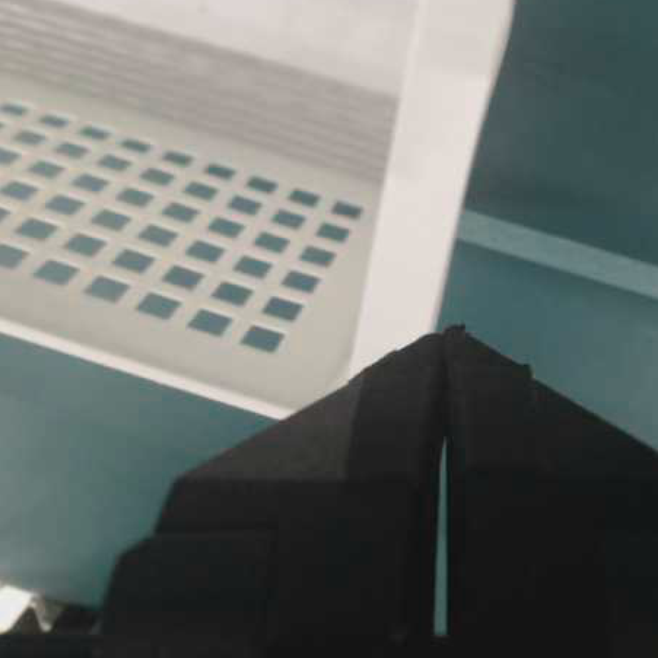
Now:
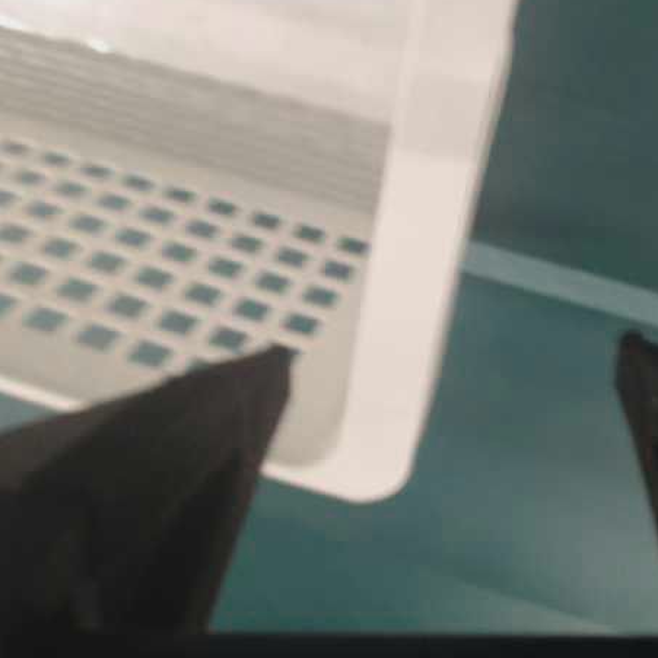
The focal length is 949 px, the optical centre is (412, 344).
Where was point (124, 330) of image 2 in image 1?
[131, 284]
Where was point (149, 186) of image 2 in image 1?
[148, 149]
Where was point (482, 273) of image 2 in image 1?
[472, 240]
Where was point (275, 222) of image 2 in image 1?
[271, 186]
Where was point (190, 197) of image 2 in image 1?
[188, 161]
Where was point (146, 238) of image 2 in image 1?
[147, 199]
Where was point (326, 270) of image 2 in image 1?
[322, 232]
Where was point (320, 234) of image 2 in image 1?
[315, 198]
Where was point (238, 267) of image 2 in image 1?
[237, 228]
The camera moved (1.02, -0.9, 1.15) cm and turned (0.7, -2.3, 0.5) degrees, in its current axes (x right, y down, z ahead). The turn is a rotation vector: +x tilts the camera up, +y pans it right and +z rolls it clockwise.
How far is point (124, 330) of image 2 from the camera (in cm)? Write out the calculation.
Match in image 1: (131, 284)
Lens distortion: small
Corrected for the turn = (131, 284) rotated by (-0.7, 2.3, -0.5) degrees = (172, 298)
Parallax in x = 172 − 124 = 48 px
Pixels from centre = 172 − 412 = -240 px
Depth = (focal length × move right − pixels from centre × move ahead) / parallax = (949 × 1.02 − (-240) × 1.15) / 48 = (967.98 − (-276)) / 48 = 1243.98 / 48 = 25.9 cm
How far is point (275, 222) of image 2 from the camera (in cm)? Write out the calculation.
Match in image 1: (271, 186)
Lens distortion: small
Corrected for the turn = (271, 186) rotated by (-0.7, 2.3, -0.5) degrees = (309, 200)
Parallax in x = 309 − 275 = 34 px
Pixels from centre = 309 − 412 = -103 px
Depth = (focal length × move right − pixels from centre × move ahead) / parallax = (949 × 1.02 − (-103) × 1.15) / 34 = (967.98 − (-118.45)) / 34 = 1086.43 / 34 = 32.0 cm
